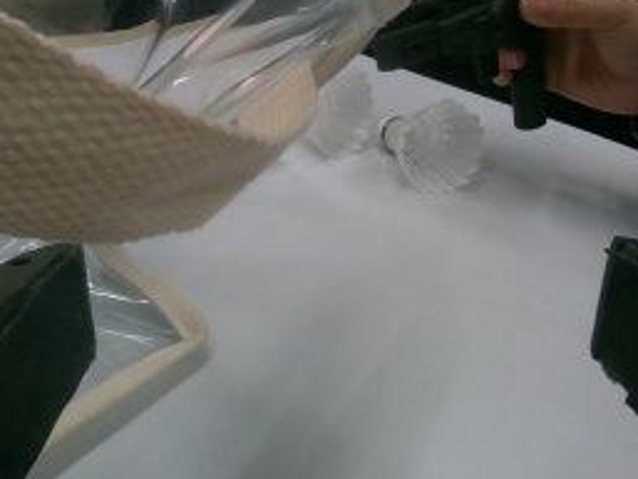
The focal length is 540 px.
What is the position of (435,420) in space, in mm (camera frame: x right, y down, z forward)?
(42, 65, 197)

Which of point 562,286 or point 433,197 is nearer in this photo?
point 562,286

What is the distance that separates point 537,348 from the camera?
9.76 inches

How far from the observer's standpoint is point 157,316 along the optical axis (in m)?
0.197

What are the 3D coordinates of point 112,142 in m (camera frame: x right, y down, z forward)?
(-0.025, -0.012, 0.064)

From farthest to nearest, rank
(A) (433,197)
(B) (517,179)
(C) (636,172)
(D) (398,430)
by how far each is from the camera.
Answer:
(C) (636,172) > (B) (517,179) > (A) (433,197) > (D) (398,430)

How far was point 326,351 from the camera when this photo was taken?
0.213m

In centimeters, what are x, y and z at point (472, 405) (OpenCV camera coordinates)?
(5.8, 6.3, 20.8)

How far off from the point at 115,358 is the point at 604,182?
1.402 ft

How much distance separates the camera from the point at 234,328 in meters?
0.211

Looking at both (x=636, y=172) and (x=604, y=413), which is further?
(x=636, y=172)

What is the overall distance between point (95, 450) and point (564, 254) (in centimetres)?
28.3

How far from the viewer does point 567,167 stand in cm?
47.3

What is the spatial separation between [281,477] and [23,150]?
0.439ft

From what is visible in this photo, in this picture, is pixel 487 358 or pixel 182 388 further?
pixel 487 358

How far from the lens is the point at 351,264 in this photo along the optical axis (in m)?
0.270

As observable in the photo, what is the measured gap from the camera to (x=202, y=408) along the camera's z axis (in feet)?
0.579

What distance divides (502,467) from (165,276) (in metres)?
0.147

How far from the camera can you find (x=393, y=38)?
39.0 centimetres

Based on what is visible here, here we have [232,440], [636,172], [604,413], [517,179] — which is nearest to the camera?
[232,440]

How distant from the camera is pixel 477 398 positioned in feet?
0.697

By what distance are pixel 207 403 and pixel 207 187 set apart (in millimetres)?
113

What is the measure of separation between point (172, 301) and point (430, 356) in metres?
0.107
